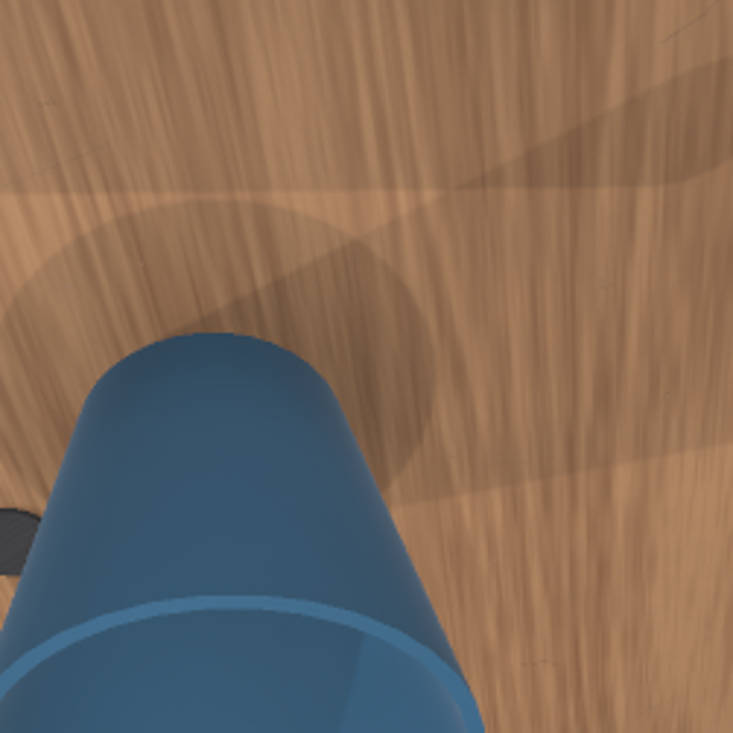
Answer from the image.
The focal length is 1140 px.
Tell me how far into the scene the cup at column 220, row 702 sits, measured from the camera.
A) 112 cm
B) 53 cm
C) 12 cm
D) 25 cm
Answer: D
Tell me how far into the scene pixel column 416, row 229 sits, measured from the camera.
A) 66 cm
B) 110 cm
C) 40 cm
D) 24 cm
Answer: D
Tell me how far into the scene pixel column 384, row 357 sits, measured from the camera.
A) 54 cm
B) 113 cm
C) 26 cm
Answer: C
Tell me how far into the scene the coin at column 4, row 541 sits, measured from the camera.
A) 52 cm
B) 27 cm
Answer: B
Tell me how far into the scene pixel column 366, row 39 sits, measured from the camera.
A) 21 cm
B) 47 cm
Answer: A
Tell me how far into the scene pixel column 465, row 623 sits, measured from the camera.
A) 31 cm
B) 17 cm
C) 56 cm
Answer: A
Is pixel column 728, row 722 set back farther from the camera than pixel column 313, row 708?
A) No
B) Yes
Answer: B
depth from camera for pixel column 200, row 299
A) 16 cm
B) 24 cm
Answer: B
